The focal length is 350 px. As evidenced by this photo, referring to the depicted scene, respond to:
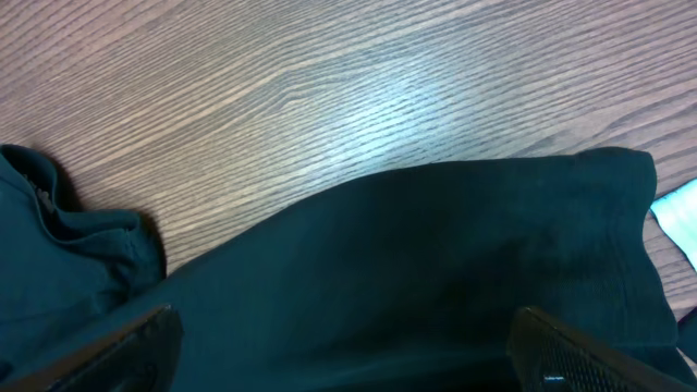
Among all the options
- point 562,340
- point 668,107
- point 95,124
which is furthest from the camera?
point 95,124

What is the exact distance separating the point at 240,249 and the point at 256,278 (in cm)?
2.2

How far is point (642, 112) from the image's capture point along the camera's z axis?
20.9cm

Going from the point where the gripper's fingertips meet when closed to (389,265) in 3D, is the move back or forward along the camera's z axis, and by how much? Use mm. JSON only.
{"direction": "forward", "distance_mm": 134}

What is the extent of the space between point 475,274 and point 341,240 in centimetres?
8.6

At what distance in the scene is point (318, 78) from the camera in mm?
243

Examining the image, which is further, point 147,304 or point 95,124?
point 95,124

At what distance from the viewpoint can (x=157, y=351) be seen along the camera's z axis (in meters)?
0.084

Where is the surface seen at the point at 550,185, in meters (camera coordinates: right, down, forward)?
(0.119, -0.005, 0.204)

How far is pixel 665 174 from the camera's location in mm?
208

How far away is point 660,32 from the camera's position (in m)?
0.205

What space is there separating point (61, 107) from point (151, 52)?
9.2 cm

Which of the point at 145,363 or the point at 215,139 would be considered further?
the point at 215,139

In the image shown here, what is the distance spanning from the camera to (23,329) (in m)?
0.283

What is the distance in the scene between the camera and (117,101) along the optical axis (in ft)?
0.892

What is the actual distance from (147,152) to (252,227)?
0.109 metres

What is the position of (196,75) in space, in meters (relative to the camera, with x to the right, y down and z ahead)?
(-0.109, -0.087, 0.259)

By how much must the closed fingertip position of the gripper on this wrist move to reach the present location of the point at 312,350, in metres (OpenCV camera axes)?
(-0.023, 0.072, 0.146)

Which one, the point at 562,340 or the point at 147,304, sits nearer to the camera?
the point at 562,340

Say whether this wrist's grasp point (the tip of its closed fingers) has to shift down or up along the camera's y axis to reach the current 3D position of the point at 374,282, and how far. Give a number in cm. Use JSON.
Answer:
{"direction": "down", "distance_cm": 2.3}

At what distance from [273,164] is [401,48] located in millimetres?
117

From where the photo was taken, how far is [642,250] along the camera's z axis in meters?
0.197

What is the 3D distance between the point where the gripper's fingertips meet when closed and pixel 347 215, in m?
0.133

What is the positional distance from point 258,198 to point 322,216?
5.6 centimetres

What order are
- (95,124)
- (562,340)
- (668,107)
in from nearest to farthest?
(562,340), (668,107), (95,124)

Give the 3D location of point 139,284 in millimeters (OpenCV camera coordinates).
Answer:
(-154, 68, 264)

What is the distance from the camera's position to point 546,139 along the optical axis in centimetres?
21.9
